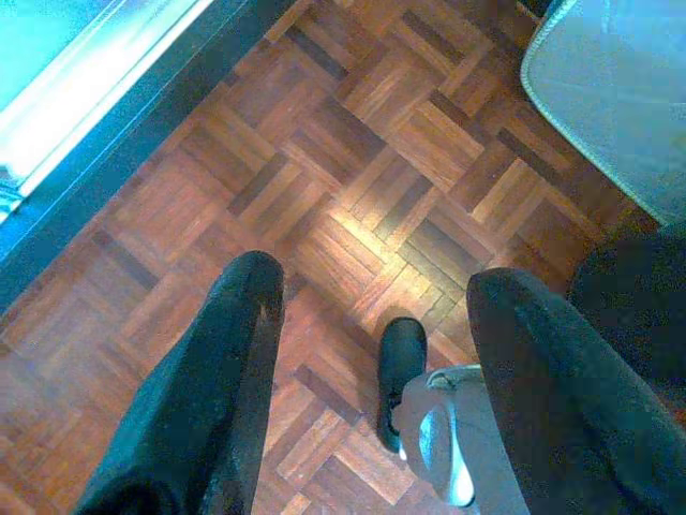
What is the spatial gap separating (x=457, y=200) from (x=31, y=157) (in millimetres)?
570

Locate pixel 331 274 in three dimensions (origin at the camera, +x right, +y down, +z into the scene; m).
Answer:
(-0.022, 0.025, 0.653)

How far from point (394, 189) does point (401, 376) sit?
27.5 centimetres

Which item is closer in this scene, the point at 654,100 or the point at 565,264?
the point at 654,100

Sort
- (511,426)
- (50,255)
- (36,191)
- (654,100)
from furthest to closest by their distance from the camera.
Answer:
1. (50,255)
2. (36,191)
3. (654,100)
4. (511,426)

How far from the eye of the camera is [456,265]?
2.170 feet

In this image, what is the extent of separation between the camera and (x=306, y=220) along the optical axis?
658 mm

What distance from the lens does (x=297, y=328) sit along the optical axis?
0.644m

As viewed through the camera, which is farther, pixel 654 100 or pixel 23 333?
pixel 23 333

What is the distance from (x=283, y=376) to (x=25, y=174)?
0.421m

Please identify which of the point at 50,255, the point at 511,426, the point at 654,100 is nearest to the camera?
the point at 511,426

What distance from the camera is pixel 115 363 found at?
633mm

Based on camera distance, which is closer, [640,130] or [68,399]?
[640,130]

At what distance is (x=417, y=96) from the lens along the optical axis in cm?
68.0

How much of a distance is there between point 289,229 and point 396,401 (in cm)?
29.0

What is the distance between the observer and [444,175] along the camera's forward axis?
2.202 ft

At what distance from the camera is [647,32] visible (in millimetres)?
429

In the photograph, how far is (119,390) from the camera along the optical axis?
63.0 cm

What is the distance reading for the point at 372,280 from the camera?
0.655 meters

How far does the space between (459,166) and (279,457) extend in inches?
20.08

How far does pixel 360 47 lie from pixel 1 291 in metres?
0.624

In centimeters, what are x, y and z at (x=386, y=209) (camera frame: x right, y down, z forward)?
(6.1, -7.2, 66.5)

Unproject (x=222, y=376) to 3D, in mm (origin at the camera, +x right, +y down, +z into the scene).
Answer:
(-17, 16, 60)
